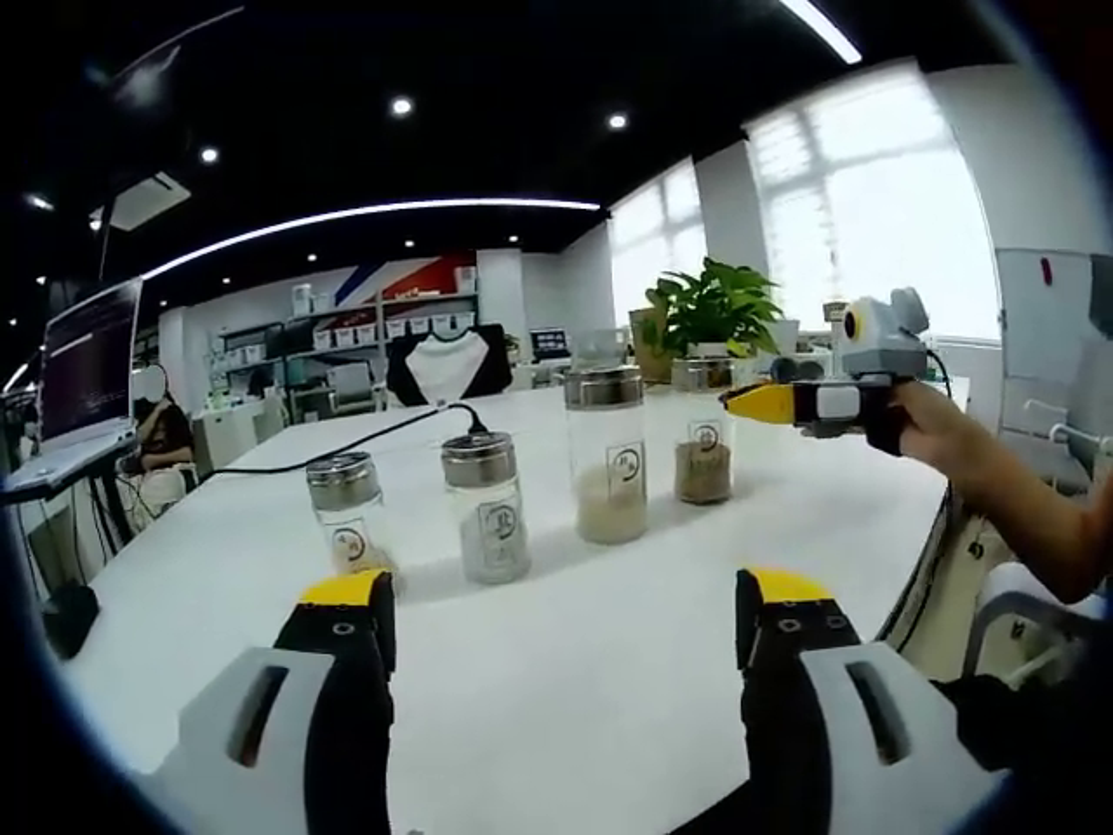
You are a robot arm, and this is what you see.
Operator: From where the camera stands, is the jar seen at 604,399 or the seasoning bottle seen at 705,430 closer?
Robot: The jar.
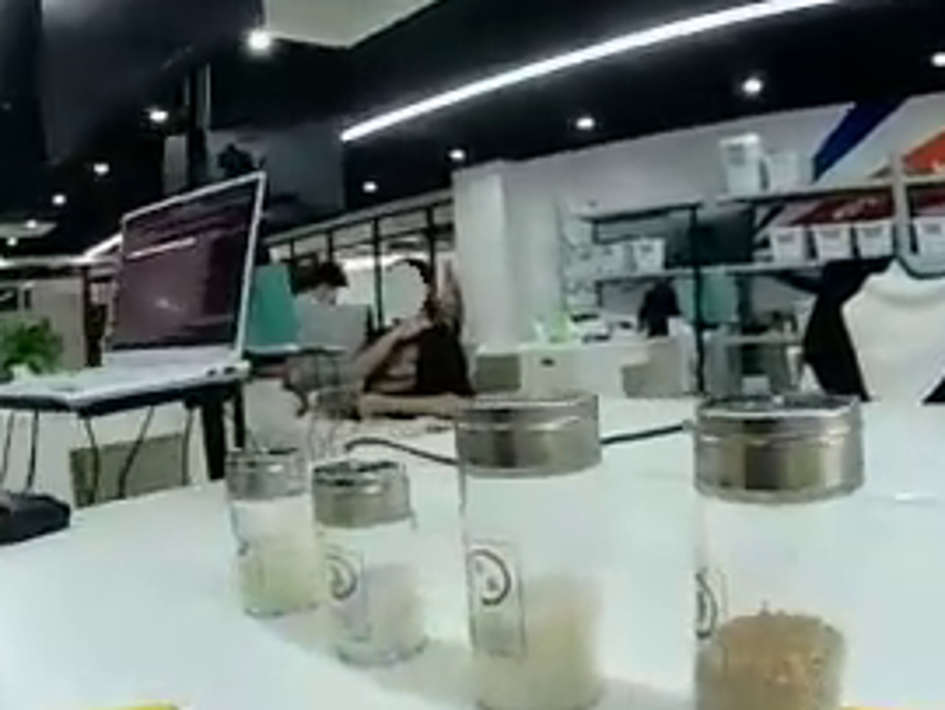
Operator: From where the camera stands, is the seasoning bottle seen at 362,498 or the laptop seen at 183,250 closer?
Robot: The seasoning bottle.
